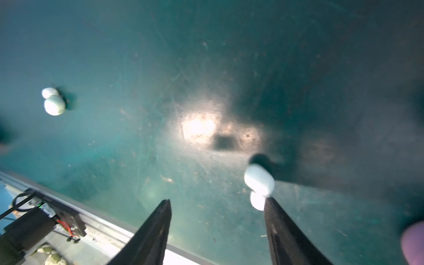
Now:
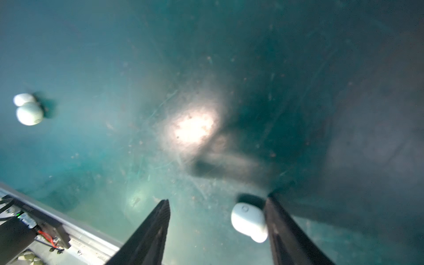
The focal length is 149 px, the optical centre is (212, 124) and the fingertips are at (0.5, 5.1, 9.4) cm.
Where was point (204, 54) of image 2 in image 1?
[201, 41]
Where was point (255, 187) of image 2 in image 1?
[249, 157]
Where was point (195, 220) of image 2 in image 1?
[198, 195]
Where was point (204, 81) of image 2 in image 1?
[202, 64]
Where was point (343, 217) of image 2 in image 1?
[325, 179]
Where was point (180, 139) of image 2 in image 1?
[184, 118]
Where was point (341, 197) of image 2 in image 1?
[322, 160]
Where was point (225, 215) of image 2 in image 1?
[225, 187]
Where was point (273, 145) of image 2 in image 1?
[261, 116]
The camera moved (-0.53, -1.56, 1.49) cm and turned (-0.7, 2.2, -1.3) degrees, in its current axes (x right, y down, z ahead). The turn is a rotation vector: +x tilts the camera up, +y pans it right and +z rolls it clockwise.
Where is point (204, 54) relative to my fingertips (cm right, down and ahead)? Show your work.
In image 1: (201, 41)
Lens distortion: small, but non-square pixels can throw off triangulation
Depth ≈ 7.5 cm
Right of the camera ≈ -0.4 cm
Down from the camera ≈ -3.2 cm
From the fingertips = (right, down, depth) - fingertips = (-0.4, -3.2, 7.5) - (0.5, 5.1, 9.4) = (-0.9, -8.3, -1.9) cm
Between the fingers? no
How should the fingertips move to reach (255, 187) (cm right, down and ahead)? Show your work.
In image 1: (249, 157)
Lens distortion: small
With the camera's turn undone = (249, 157) rotated by (0.7, -2.2, 1.3) degrees = (242, 156)
Disparity in y = 156 - 187 = -31 px
Pixels from centre = 156 - 124 = 32 px
Depth = (focal length × move down - pixels from centre × move ahead) / disparity = (149 × (-1.56) - 32 × 1.49) / (-31) = (-232.44 - 47.68) / (-31) = -280.12 / (-31) = 9.0 cm
Right of the camera ≈ 2.6 cm
Down from the camera ≈ 3.6 cm
From the fingertips = (right, down, depth) - fingertips = (2.6, 3.6, 9.0) - (0.5, 5.1, 9.4) = (2.1, -1.5, -0.4) cm
Between the fingers? maybe
